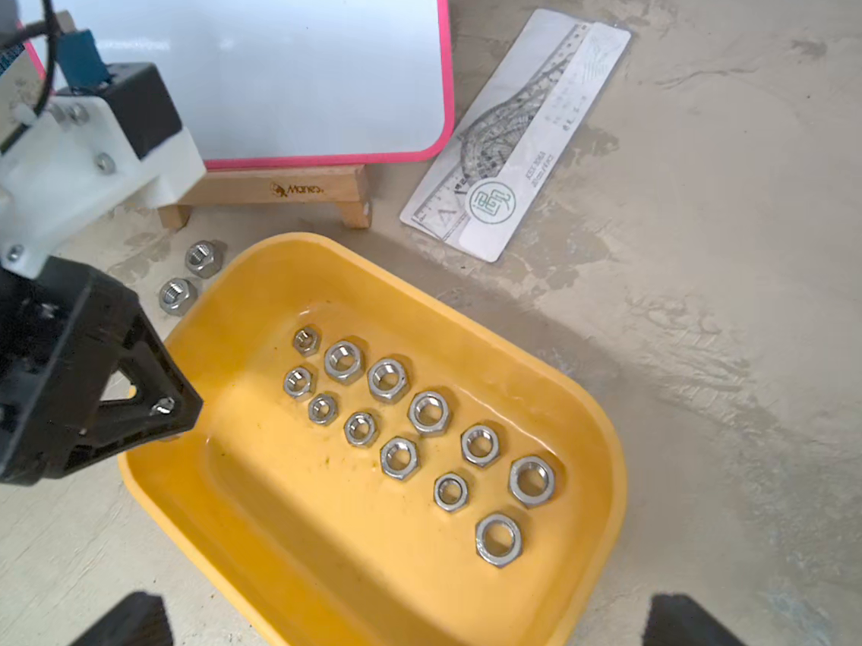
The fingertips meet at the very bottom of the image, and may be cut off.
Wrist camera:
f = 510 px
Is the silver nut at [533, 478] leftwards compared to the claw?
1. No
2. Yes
1. No
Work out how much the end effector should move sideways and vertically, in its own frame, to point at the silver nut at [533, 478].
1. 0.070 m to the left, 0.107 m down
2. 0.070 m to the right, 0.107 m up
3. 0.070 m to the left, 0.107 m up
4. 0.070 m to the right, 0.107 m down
4. 0.070 m to the right, 0.107 m down
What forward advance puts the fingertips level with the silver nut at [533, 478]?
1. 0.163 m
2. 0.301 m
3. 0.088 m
1. 0.163 m
